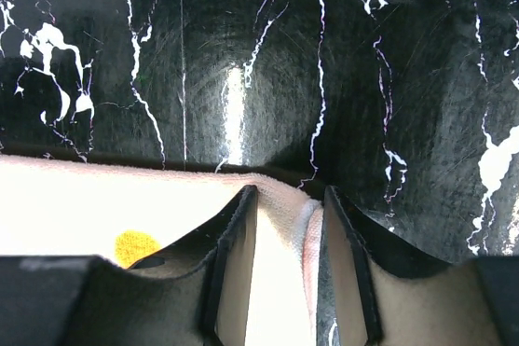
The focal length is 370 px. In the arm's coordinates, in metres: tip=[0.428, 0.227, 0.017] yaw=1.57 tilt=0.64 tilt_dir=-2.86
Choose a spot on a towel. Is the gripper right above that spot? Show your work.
Towel: at (58, 208)
Where the gripper would land: (291, 192)
Error right in the picture: about -0.118 m
Error up in the picture: about -0.017 m
Picture right, in the arm's axes = (cos(yaw), sin(yaw)) = (cos(1.57), sin(1.57)) = (0.001, 1.000)
Picture up, in the arm's axes = (-sin(yaw), cos(yaw)) = (-1.000, 0.001)
Move = error right * picture right + error up * picture up = -0.118 * (0.001, 1.000) + (-0.017) * (-1.000, 0.001) = (0.017, -0.118) m
Target = tip + move = (0.428, 0.227) + (0.017, -0.118) = (0.445, 0.109) m
Distance to move = sqrt(0.017^2 + (-0.118)^2) = 0.119 m
Lined up (within 0.02 m)? 0.119 >= 0.02, so no
